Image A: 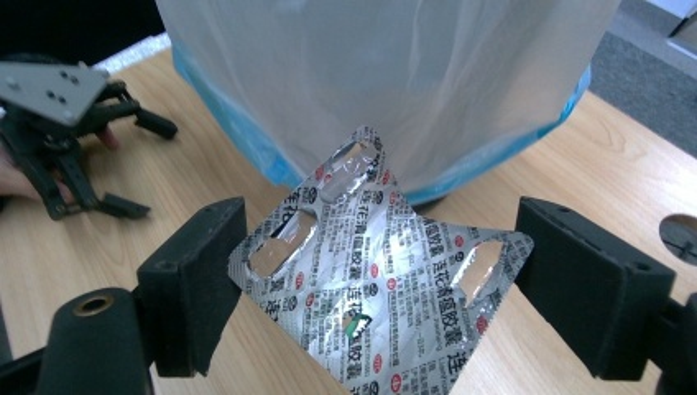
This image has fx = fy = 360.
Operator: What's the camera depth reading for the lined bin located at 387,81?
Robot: approximately 118 mm
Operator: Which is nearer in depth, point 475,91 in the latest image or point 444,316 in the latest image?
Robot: point 444,316 in the latest image
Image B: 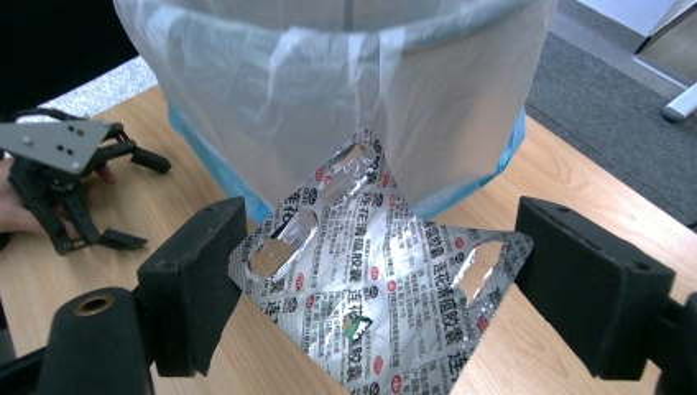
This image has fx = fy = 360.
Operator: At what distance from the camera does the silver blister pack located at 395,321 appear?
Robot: approximately 82 mm
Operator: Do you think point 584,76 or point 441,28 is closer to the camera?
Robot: point 441,28
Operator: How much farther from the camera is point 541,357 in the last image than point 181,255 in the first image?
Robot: 246 mm
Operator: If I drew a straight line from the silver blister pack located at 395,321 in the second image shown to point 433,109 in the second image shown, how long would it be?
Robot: approximately 115 mm
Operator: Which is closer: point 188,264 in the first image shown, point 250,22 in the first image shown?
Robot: point 188,264 in the first image shown
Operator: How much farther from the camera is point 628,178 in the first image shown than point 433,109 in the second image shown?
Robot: 171 mm
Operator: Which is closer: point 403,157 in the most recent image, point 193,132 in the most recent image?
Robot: point 403,157 in the most recent image
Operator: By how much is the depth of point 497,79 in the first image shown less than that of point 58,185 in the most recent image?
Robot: 161 mm
